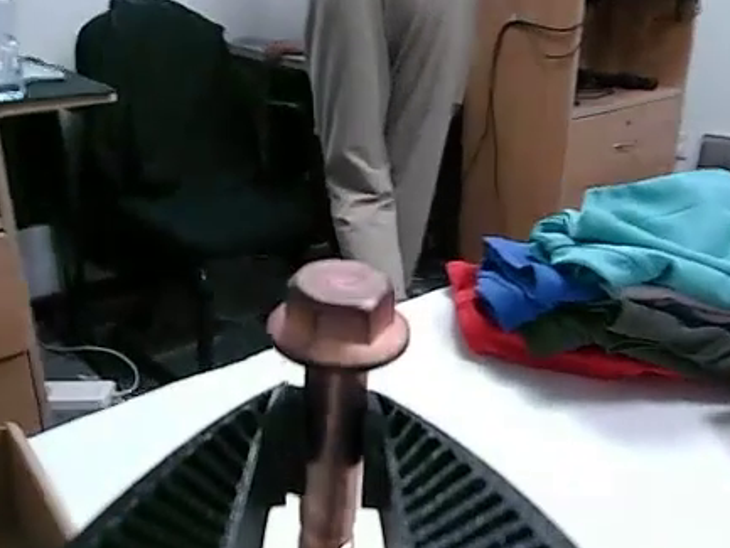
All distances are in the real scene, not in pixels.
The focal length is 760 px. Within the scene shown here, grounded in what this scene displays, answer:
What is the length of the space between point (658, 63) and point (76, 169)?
6.055 ft

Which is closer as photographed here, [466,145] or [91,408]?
[91,408]

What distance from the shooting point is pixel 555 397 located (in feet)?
1.547

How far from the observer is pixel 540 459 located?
414 mm

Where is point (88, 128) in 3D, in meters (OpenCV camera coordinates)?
(-0.740, -0.388, 2.049)

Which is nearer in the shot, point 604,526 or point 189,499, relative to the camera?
point 189,499

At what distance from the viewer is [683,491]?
386 millimetres

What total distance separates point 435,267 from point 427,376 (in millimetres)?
2519

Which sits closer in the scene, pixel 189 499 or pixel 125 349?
pixel 189 499

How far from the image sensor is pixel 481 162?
2453 millimetres

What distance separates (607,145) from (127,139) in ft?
4.619

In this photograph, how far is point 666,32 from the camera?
2.463 m

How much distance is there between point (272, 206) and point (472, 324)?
5.341ft

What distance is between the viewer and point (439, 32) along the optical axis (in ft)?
5.138

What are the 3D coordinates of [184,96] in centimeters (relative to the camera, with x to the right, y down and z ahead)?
(-50.6, -49.7, 214.6)

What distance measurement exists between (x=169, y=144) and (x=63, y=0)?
458 mm

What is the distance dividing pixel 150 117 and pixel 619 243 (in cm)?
179.2

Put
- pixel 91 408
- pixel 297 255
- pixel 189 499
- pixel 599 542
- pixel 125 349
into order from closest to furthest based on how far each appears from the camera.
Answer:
pixel 189 499 → pixel 599 542 → pixel 91 408 → pixel 125 349 → pixel 297 255

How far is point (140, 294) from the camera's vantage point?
2.443 metres

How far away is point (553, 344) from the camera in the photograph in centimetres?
48.8

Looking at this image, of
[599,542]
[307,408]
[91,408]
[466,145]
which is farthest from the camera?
[466,145]

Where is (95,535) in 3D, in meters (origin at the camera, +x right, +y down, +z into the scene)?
(-0.033, 0.032, 0.092)

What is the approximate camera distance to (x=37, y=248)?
2252mm
